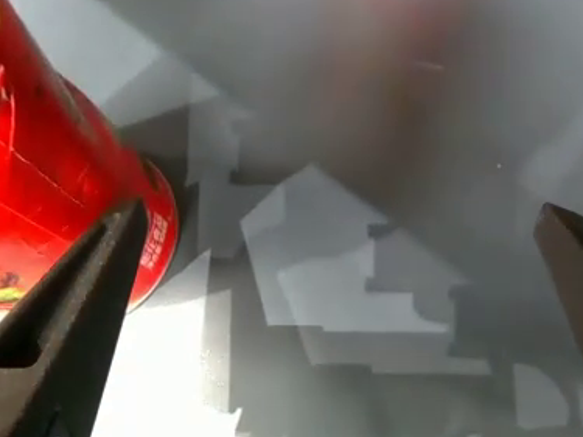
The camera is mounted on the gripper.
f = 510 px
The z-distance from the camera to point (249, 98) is 21.5 cm.
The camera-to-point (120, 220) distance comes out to 10.9 cm.
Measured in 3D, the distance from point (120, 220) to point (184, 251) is 8.6 cm.
